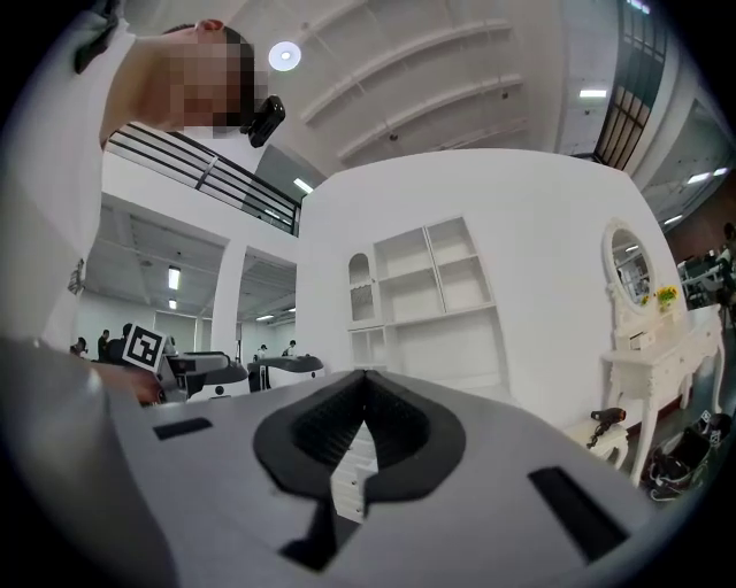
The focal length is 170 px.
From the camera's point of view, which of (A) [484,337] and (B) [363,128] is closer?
(A) [484,337]

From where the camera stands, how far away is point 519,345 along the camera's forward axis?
34.33 inches

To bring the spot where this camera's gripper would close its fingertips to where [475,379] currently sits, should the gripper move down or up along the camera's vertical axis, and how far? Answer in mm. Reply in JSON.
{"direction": "down", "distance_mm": 559}

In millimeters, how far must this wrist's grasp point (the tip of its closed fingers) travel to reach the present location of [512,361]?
1137

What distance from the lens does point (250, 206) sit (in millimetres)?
2161

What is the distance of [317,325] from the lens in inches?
74.70

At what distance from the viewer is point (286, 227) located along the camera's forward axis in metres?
2.78

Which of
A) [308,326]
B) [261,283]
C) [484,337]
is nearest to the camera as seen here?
[484,337]

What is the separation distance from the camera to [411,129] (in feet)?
11.83

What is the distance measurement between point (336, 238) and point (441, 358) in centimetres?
168.6

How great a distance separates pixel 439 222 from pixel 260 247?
2117 millimetres

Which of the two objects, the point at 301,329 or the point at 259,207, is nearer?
the point at 301,329

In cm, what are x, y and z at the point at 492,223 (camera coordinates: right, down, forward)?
(95.6, -49.9, 111.0)

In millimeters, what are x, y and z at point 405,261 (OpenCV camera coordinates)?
(321, -232, 1433)

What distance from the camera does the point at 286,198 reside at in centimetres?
272.5

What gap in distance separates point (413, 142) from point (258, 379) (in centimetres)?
606.4

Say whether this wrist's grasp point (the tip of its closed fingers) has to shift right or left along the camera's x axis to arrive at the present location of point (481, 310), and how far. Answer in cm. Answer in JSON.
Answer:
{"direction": "right", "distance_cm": 80.9}

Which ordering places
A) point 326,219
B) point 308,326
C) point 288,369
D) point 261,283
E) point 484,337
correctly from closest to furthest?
point 484,337, point 288,369, point 308,326, point 326,219, point 261,283

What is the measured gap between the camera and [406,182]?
5.400ft

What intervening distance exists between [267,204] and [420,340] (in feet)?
9.34

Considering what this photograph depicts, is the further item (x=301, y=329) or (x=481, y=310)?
(x=301, y=329)

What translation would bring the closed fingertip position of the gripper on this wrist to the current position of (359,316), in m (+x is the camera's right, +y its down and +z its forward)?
(-0.050, 0.148, 1.137)

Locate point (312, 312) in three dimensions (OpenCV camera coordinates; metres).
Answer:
(-0.655, 0.289, 2.001)

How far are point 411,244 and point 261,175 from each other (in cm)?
482.7

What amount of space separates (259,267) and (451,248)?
10.128 ft

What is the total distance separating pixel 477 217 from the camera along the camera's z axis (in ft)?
3.88

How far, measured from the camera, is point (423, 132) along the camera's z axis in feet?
12.07
